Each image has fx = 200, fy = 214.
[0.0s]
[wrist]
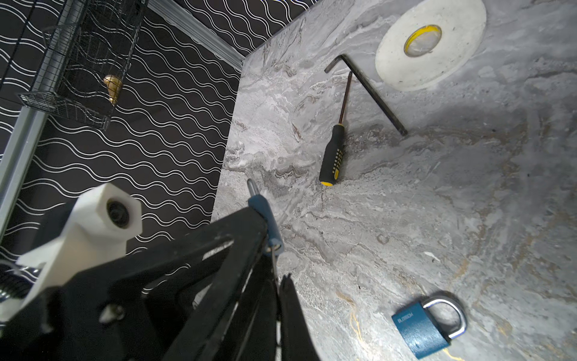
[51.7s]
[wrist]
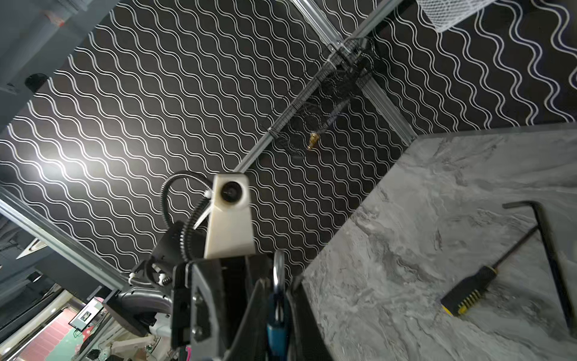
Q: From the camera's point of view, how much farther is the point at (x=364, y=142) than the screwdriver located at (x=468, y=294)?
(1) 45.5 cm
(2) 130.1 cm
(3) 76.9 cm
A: (1) 45.5 cm
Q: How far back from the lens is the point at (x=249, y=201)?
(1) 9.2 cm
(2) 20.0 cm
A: (2) 20.0 cm
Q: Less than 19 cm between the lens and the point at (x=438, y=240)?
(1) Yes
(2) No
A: (2) No
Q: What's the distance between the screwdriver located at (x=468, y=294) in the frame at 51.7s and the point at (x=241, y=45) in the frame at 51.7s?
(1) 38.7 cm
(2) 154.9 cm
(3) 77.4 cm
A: (3) 77.4 cm
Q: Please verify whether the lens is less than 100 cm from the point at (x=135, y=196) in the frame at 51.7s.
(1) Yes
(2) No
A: (1) Yes
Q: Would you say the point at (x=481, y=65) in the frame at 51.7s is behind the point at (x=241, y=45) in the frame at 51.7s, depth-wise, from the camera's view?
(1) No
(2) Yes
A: (1) No
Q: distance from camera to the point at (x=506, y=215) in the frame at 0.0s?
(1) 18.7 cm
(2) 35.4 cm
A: (1) 18.7 cm
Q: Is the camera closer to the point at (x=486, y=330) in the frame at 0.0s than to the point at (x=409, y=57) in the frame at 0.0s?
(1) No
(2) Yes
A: (2) Yes
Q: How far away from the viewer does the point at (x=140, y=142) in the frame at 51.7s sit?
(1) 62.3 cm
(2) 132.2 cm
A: (1) 62.3 cm
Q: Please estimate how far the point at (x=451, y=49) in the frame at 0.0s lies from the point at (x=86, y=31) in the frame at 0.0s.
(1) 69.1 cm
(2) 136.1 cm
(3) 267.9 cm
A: (1) 69.1 cm
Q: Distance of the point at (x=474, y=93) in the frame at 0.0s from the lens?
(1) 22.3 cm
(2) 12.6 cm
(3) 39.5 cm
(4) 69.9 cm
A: (1) 22.3 cm
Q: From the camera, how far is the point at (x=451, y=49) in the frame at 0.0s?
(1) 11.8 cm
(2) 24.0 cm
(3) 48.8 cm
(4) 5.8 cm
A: (2) 24.0 cm
